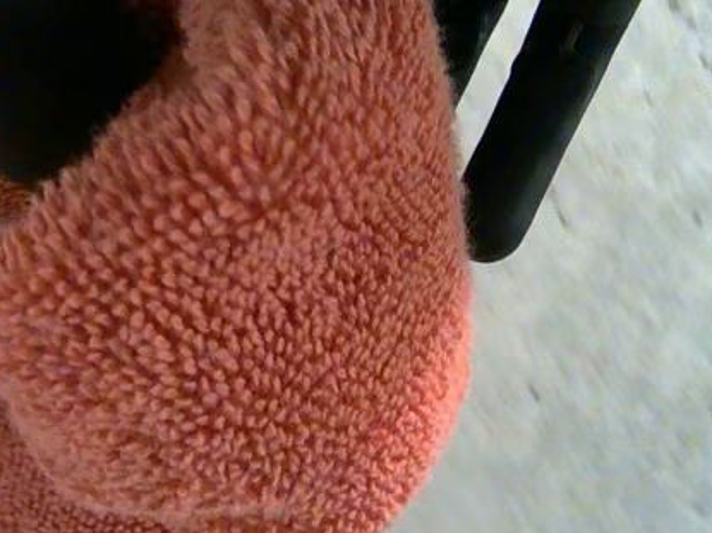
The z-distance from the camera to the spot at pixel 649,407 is 0.543 meters.
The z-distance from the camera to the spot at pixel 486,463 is 0.504 meters.
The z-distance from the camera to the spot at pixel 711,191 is 0.601 meters.
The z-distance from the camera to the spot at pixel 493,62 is 0.583 meters.
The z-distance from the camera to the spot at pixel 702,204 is 0.596 meters.
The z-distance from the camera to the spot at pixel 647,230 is 0.578 meters.
